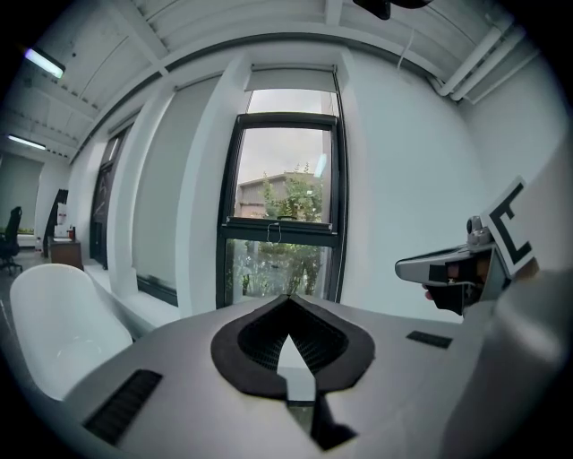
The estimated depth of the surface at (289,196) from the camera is 87 centimetres.
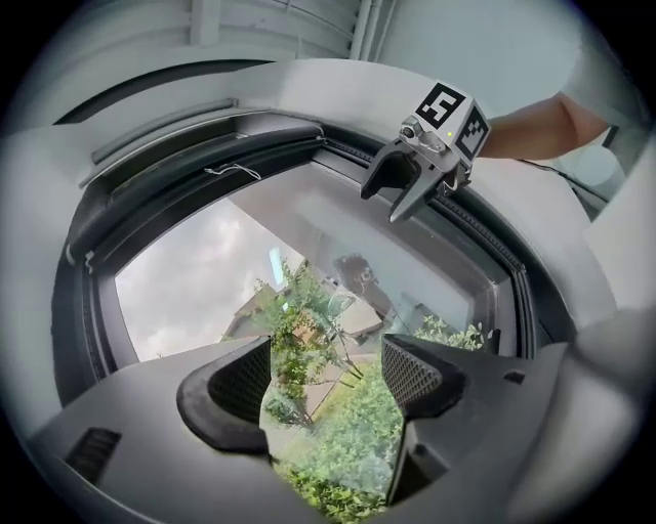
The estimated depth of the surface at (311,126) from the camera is 40 centimetres.
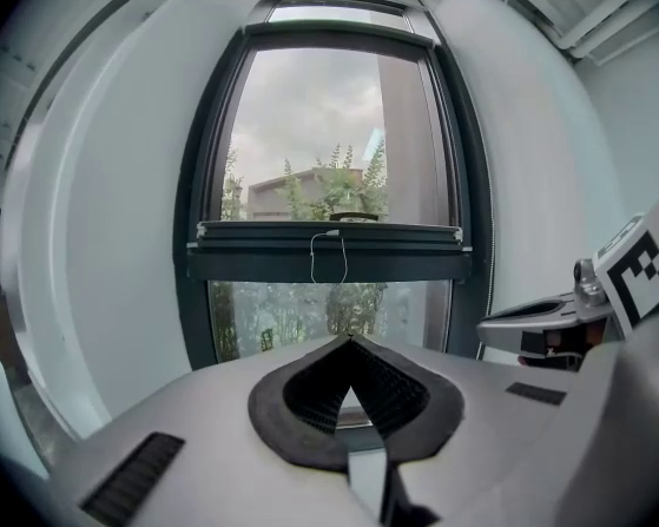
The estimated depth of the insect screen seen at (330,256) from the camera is 38 centimetres.
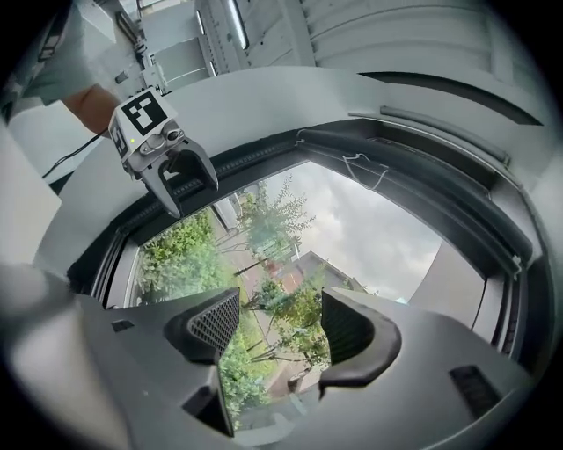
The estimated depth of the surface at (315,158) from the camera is 44 centimetres.
